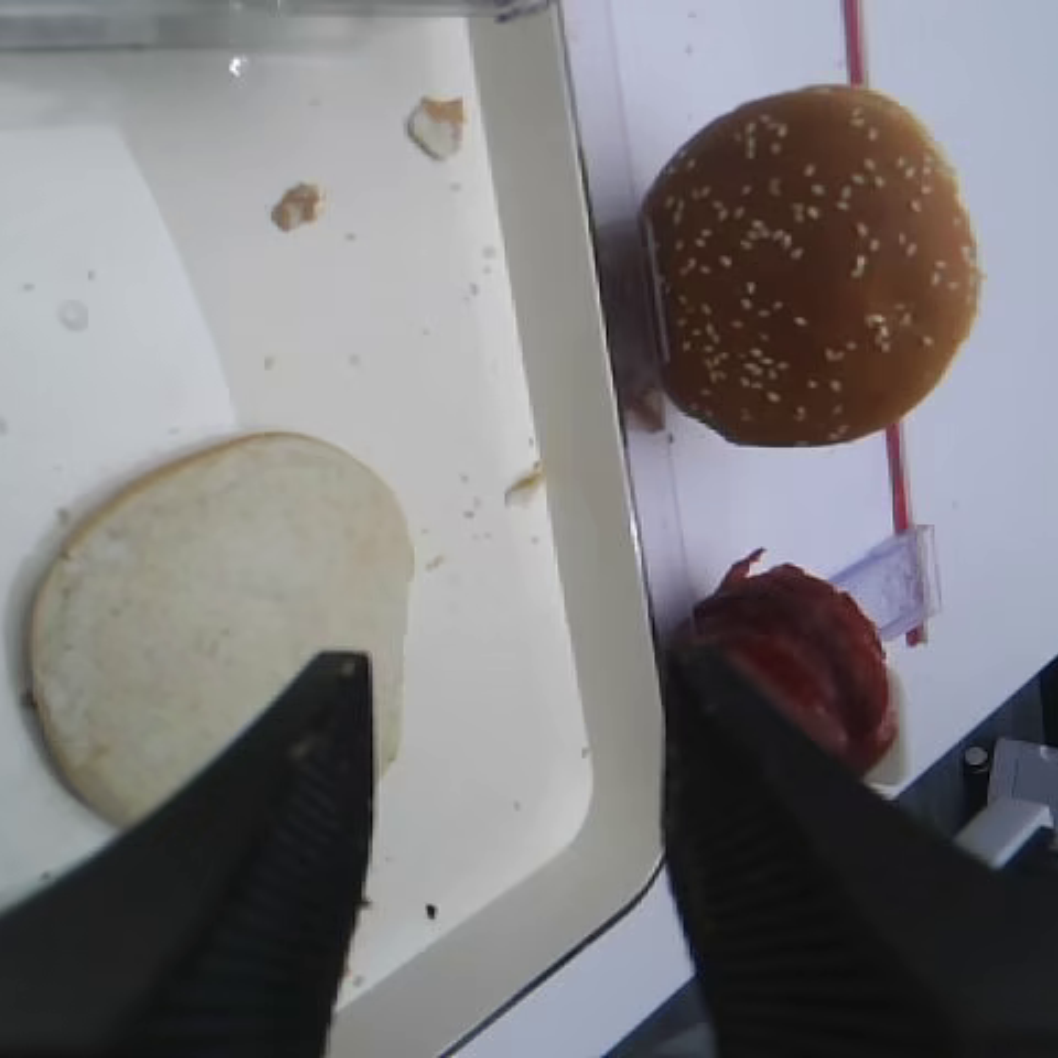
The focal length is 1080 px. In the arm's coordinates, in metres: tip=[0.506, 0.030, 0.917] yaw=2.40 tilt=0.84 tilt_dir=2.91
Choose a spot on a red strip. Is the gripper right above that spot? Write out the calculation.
Red strip: pixel (900, 523)
Going straight down, the gripper lands at: (74, 627)
Offset right in the image ≈ 0.331 m
Offset up in the image ≈ 0.007 m
Image right, in the arm's axes = (cos(yaw), sin(yaw)) = (cos(2.40), sin(2.40)) = (-0.737, 0.675)
Image up, in the arm's axes = (-sin(yaw), cos(yaw)) = (-0.675, -0.737)
Move = offset right × image right + offset up × image up = 0.331 × (-0.737, 0.675) + 0.007 × (-0.675, -0.737) = (-0.249, 0.218) m
New position = tip + move = (0.506, 0.030) + (-0.249, 0.218) = (0.257, 0.248) m
Length of the move = √((-0.249)² + 0.218²) = 0.331 m
Lined up (within 0.02 m)? 0.331 ≥ 0.02, so no
